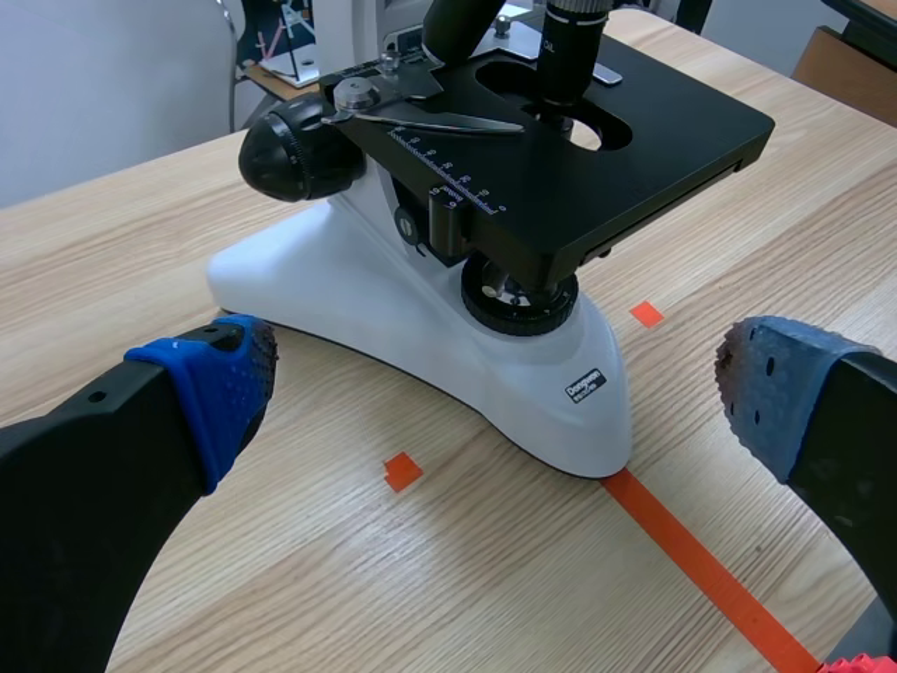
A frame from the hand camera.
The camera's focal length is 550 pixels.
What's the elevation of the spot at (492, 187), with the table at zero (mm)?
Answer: Relative to the table, the height of the spot at (492, 187) is 184 millimeters.
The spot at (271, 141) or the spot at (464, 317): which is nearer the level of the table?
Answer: The one that's lower is the spot at (464, 317).
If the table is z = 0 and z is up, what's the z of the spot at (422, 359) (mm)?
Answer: Measured up from the table, the spot at (422, 359) is at 39 millimeters.
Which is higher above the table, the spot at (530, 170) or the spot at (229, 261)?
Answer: The one that's higher is the spot at (530, 170).
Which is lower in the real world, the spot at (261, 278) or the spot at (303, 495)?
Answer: Of the spot at (261, 278) and the spot at (303, 495), the spot at (303, 495) is lower.
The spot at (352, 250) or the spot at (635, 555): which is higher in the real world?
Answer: The one that's higher is the spot at (352, 250).
